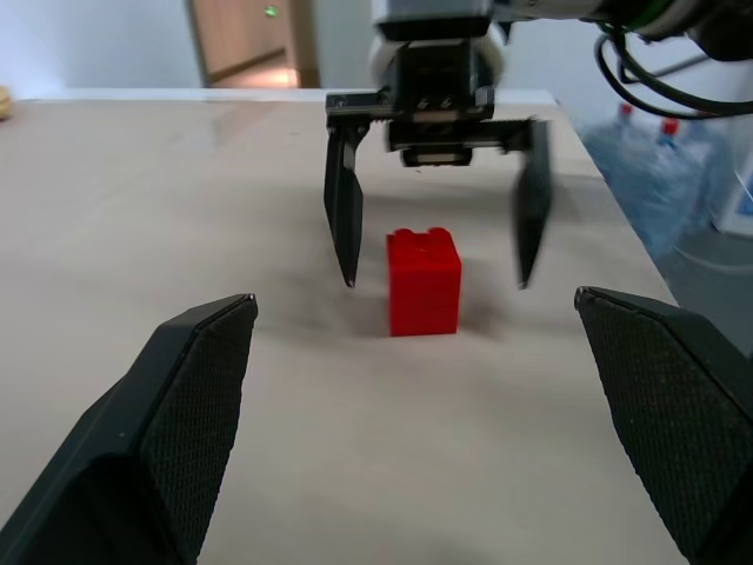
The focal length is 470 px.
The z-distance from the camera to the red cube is 19.5 cm.
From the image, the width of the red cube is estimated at 3.1 cm.
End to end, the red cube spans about 4.6 cm.
